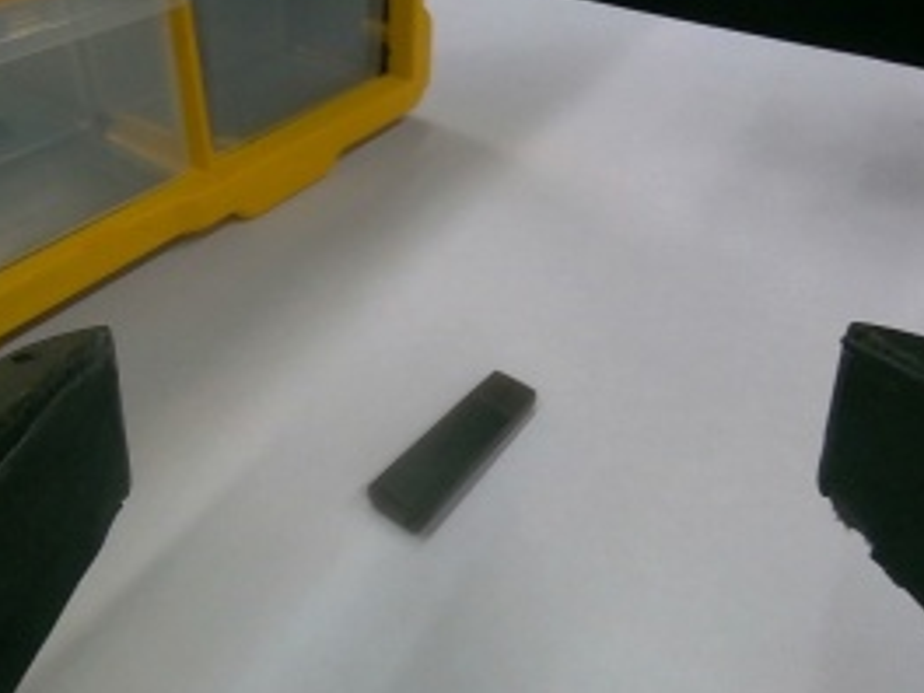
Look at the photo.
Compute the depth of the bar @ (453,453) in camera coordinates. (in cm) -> about 21.4 centimeters
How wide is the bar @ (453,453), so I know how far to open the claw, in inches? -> about 0.7 inches
